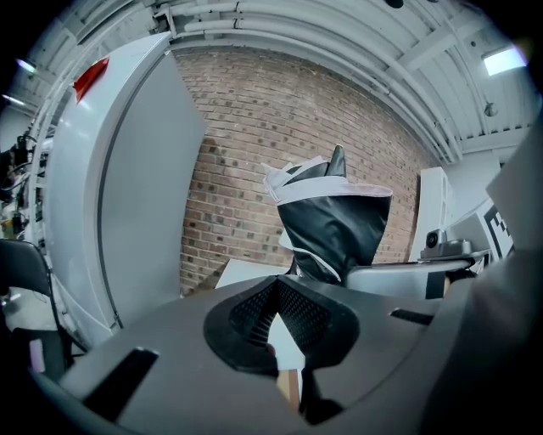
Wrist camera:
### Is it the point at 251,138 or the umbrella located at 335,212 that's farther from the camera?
The point at 251,138

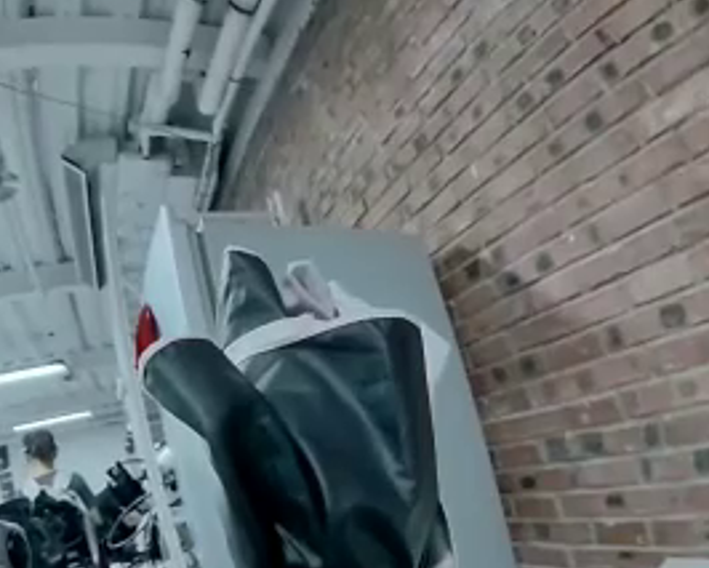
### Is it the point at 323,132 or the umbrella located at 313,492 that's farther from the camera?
The point at 323,132

